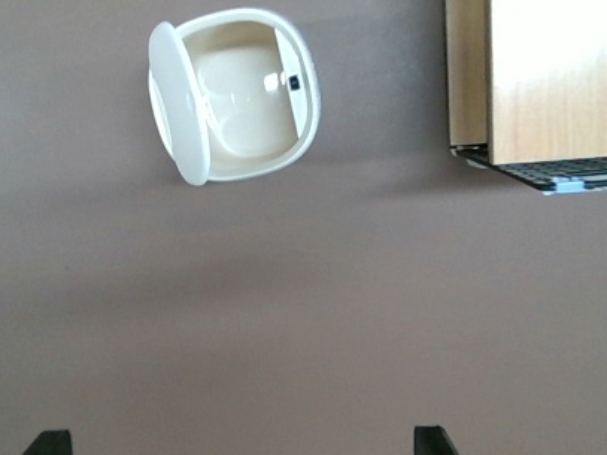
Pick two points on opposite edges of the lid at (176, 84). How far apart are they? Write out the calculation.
Actual span ≈ 12.1 cm
Edges: (161, 23), (201, 183)
Span in the image = sqrt((201 - 161)^2 + (183 - 23)^2) = 165 px
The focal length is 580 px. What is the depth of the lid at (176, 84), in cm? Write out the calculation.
Depth = focal length * actual span / span in the image = 580 * 12.1 / 165 = 42.5 cm
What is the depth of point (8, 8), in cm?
58.0
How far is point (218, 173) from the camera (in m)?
0.463
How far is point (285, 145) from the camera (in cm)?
58.3
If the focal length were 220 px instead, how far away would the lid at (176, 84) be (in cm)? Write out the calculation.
Depth = focal length * actual span / span in the image = 220 * 12.1 / 165 = 16.1 cm
